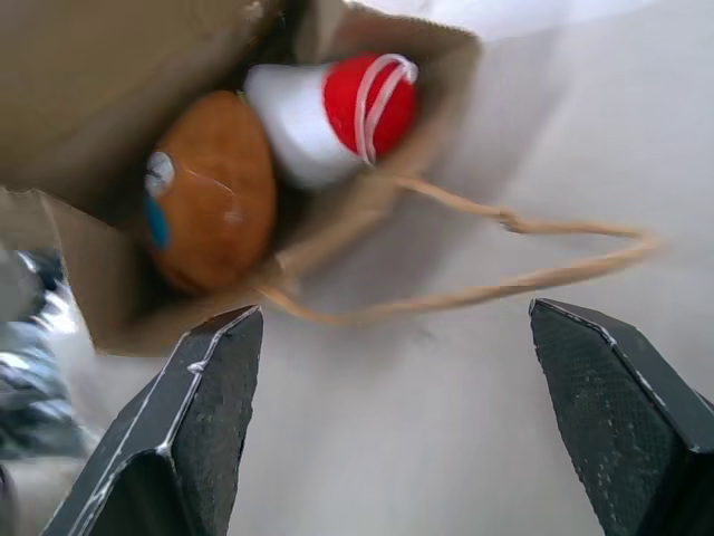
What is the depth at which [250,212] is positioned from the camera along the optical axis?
7.58 inches

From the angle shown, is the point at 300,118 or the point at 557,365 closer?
the point at 557,365

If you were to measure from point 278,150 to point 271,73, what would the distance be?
0.127ft

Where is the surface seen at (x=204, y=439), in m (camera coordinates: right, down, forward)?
(-0.022, 0.026, 0.065)

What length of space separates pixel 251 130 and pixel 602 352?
0.168 m

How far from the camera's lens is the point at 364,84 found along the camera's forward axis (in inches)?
6.96

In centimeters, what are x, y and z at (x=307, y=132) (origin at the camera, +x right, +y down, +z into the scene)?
(-1.9, -5.9, 19.0)

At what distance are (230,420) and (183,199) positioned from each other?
133mm

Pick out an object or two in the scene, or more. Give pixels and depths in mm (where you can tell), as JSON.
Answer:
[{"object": "brown-orange toy", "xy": [212, 189], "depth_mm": 185}, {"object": "table", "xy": [446, 447]}]

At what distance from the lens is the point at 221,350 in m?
0.074

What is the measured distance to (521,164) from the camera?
7.20 inches

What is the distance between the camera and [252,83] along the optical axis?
20.8 cm

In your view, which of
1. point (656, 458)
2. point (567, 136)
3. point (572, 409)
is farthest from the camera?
point (567, 136)

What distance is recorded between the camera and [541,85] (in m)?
0.196

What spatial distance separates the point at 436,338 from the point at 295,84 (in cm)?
12.5

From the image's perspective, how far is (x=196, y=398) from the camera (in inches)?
2.50

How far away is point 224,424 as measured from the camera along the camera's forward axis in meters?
0.072

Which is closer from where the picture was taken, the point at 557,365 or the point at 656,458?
the point at 656,458
